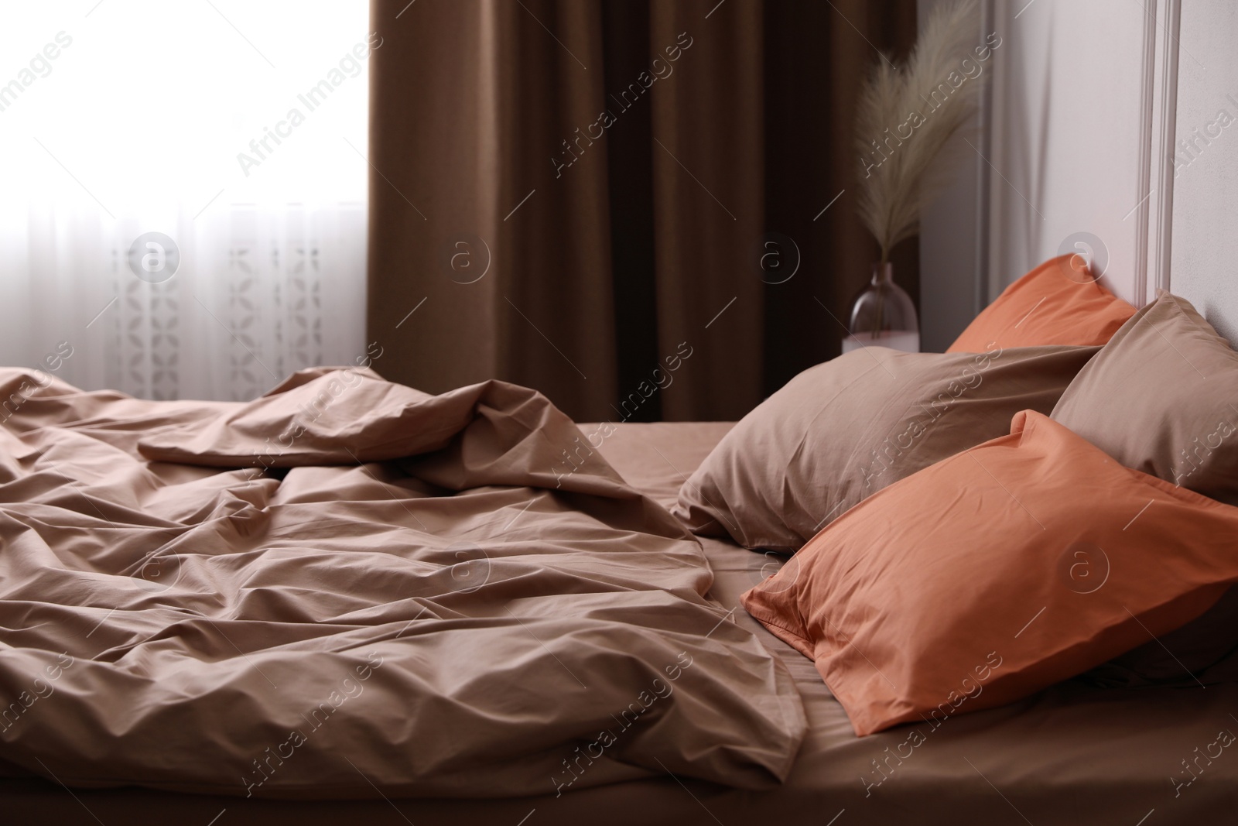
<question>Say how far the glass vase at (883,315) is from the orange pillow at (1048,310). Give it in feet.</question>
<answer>As the crow flies, the glass vase at (883,315) to the orange pillow at (1048,310) is 3 ft.</answer>
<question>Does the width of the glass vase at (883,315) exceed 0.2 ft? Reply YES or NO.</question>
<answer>YES</answer>
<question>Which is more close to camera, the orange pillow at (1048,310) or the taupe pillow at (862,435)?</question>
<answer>Of the two, the orange pillow at (1048,310) and the taupe pillow at (862,435), the one nearest the camera is the taupe pillow.</answer>
